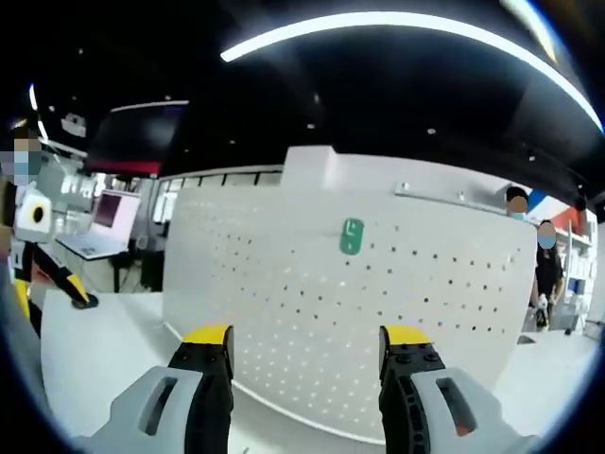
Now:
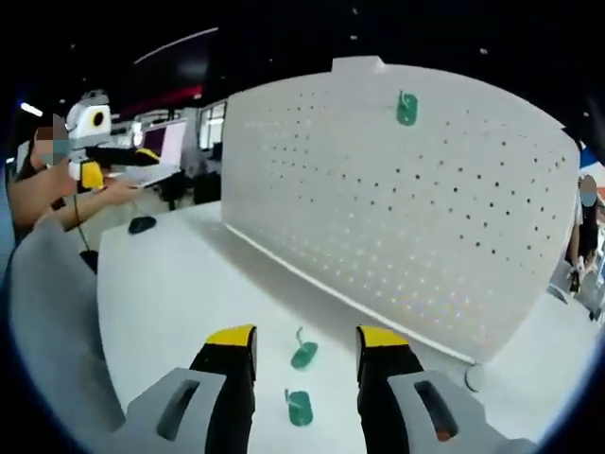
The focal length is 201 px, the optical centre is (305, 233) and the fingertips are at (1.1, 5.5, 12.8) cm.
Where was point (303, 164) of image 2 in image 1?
[245, 275]
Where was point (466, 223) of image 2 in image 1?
[419, 326]
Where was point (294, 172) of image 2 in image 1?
[235, 285]
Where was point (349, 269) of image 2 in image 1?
[293, 377]
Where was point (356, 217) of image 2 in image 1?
[300, 329]
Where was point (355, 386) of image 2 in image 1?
out of view
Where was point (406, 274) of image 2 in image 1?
[356, 382]
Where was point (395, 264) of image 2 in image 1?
[342, 373]
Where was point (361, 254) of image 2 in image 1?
[305, 365]
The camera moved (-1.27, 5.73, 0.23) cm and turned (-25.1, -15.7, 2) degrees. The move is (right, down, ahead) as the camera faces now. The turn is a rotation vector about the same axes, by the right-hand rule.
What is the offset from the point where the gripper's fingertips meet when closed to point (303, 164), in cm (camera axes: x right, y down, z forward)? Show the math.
Same point in image 1: (245, 275)
Lens distortion: too large to triangulate
Estimated depth ≈ 31.9 cm
Right of the camera ≈ -0.3 cm
Down from the camera ≈ -11.6 cm
From the fingertips = (right, down, depth) - fingertips = (-0.3, -11.6, 31.9) - (1.1, 5.5, 12.8) = (-1.4, -17.1, 19.1) cm
Between the fingers? no
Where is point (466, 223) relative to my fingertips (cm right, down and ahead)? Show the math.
Same point in image 1: (419, 326)
Lens distortion: too large to triangulate
Estimated depth ≈ 18.3 cm
Right of the camera ≈ 19.3 cm
Down from the camera ≈ -1.2 cm
From the fingertips = (right, down, depth) - fingertips = (19.3, -1.2, 18.3) - (1.1, 5.5, 12.8) = (18.2, -6.7, 5.5) cm
Between the fingers? no
